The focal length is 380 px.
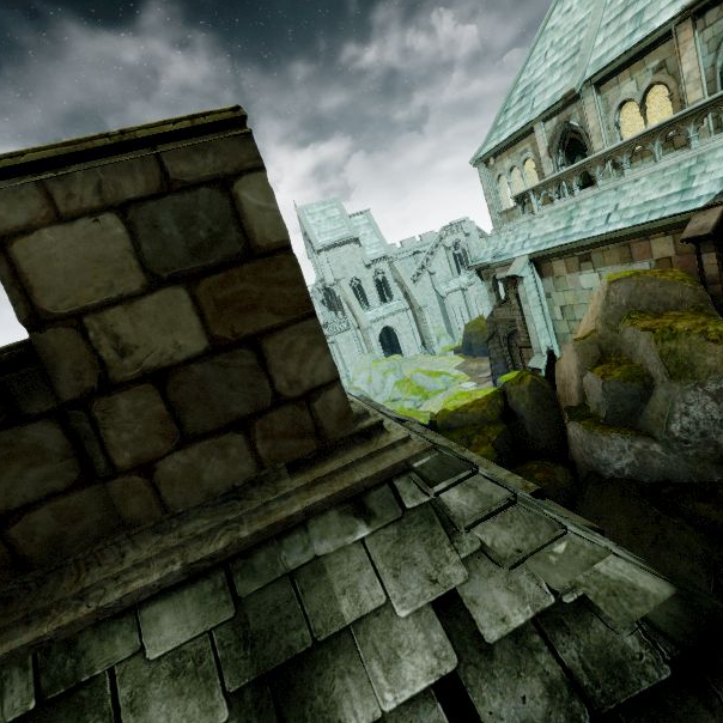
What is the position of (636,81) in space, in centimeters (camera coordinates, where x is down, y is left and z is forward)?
(-983, -964, 1372)

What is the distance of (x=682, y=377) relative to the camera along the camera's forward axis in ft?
29.3

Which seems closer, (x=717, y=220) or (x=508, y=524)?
(x=508, y=524)

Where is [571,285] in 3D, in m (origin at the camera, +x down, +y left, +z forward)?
(-3.01, -8.28, 15.33)

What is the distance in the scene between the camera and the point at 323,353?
2.22 metres

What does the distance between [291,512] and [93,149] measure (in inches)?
79.9

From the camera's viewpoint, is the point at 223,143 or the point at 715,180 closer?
the point at 223,143

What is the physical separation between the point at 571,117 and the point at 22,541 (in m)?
20.8

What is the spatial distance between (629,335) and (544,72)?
49.1 ft

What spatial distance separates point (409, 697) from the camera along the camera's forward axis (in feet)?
5.54

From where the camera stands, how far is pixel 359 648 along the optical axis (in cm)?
178

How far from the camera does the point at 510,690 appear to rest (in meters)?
1.71

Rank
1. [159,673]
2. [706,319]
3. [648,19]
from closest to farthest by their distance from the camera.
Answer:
[159,673] → [706,319] → [648,19]

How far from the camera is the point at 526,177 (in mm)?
19596

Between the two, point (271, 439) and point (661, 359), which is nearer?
point (271, 439)

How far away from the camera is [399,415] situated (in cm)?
725

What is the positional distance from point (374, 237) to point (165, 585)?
4776 cm

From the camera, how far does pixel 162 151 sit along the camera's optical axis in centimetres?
188

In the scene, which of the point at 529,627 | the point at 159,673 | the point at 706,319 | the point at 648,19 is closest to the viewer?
the point at 159,673

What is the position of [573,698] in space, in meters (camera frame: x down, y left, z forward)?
(1.47, -0.92, 1.69)

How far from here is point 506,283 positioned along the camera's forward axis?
18.6m

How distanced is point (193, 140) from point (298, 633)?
246 centimetres

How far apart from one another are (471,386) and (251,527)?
1118 inches
